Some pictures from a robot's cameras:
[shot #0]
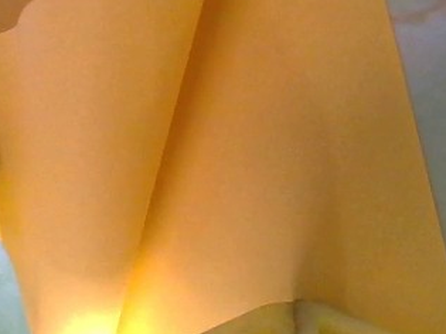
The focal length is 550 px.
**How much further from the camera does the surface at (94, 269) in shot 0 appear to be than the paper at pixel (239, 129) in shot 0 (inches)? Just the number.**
1.3

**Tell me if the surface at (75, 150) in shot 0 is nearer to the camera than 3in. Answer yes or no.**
No

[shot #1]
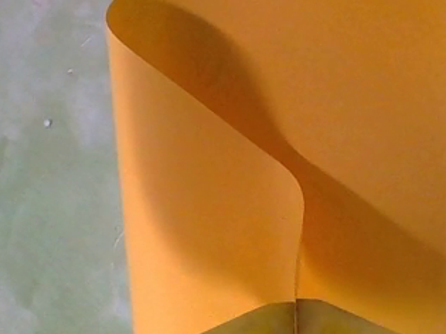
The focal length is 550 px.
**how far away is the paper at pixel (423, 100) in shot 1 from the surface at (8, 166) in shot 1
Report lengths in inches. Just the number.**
4.1

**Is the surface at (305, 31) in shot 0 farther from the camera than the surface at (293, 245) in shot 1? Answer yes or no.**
No

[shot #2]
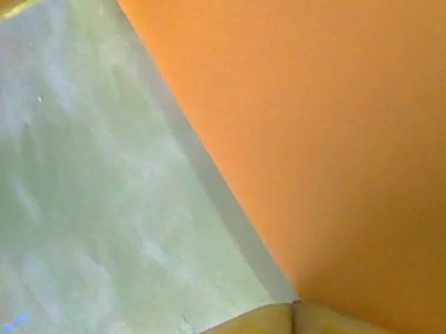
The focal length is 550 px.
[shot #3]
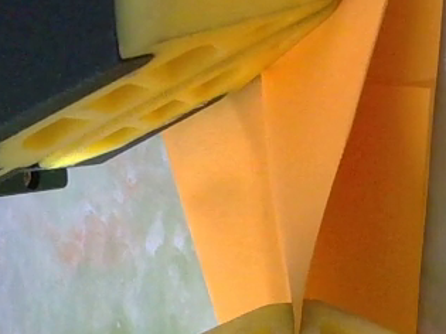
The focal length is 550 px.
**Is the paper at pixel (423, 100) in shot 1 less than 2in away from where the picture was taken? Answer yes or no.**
No

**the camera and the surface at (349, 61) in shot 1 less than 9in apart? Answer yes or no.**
Yes

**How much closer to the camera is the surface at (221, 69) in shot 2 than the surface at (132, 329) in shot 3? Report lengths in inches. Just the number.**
3.4

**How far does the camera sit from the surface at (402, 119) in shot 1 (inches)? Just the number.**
3.7

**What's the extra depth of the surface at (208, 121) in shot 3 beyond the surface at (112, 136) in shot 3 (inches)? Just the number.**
1.2

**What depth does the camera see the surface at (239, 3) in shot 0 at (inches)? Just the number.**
3.0

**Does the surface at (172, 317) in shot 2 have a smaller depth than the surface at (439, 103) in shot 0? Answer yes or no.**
No

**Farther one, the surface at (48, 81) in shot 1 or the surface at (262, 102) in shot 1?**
surface at (48, 81) in shot 1

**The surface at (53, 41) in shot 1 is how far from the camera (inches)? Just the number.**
5.6

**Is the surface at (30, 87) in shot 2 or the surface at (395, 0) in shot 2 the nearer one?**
surface at (395, 0) in shot 2

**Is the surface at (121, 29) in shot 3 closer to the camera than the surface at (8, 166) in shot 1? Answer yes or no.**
Yes

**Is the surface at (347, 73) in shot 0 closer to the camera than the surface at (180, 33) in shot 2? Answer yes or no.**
Yes

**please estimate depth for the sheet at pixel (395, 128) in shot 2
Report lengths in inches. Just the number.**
2.8

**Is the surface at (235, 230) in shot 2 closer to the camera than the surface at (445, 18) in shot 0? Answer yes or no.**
No

